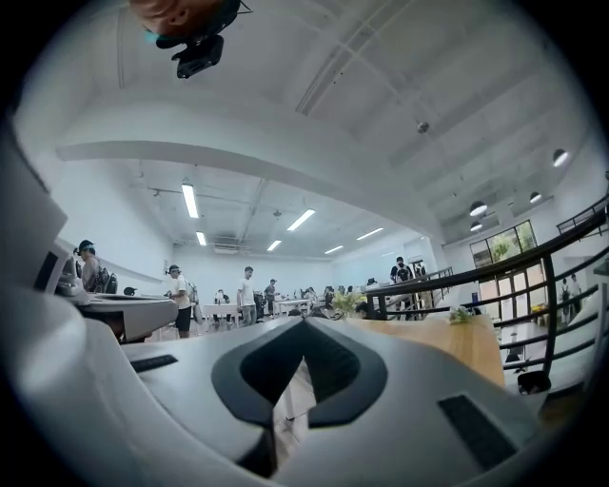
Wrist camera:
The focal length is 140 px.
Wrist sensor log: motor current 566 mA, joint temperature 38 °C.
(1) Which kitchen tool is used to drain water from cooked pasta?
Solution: A colander
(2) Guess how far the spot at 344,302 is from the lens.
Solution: Approximately 2.8 ft.
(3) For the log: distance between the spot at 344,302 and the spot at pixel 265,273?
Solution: They're about 18.1 ft apart.
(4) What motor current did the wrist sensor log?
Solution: 566 mA
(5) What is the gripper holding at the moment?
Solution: Nothing that can be seen
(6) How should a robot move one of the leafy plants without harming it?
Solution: Lift it gently by its base
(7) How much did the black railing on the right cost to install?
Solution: The photo can't show what the railing cost.
